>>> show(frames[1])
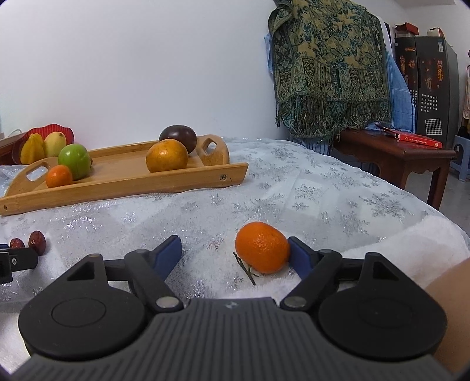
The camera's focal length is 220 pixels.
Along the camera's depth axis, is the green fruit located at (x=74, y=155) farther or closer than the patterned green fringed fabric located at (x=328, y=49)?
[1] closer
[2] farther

1

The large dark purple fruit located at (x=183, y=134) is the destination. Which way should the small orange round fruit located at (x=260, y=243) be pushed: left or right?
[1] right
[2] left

2

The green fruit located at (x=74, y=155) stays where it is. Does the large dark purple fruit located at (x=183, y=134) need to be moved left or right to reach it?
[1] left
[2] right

1

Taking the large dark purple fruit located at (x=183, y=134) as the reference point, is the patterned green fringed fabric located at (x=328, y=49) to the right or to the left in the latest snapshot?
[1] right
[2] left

1

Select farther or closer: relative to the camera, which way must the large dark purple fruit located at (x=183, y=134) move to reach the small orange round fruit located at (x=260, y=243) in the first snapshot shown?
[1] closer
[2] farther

1

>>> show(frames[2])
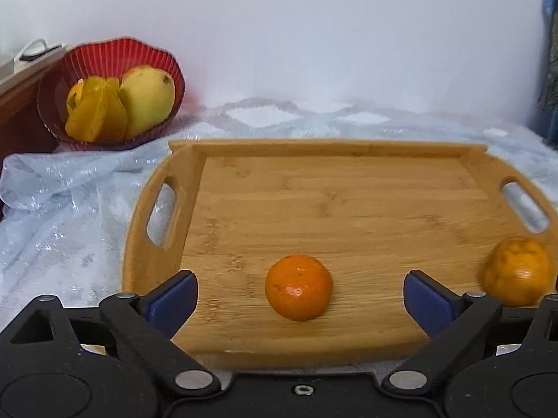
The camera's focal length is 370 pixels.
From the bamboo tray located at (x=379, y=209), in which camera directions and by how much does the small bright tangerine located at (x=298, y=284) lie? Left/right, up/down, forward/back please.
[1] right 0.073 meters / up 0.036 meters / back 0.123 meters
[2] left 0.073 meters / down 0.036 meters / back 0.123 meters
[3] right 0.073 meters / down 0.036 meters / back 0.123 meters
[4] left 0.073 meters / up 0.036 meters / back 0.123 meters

2

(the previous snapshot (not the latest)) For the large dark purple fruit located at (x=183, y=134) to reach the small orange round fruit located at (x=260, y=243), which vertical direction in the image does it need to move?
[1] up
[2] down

2

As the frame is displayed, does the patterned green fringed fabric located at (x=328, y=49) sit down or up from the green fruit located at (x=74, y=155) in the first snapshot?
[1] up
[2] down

1

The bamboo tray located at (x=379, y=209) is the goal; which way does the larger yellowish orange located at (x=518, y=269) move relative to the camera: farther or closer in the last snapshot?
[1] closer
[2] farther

2

